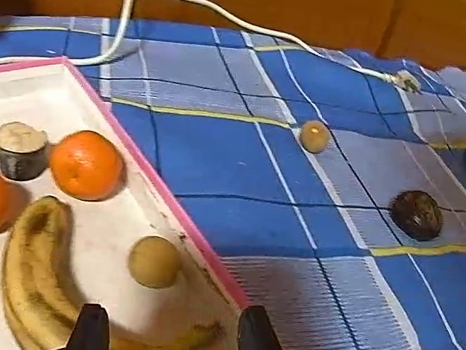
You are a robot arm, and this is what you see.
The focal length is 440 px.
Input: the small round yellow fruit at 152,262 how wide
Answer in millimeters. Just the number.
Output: 25
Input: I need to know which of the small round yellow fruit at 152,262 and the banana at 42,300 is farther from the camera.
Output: small round yellow fruit
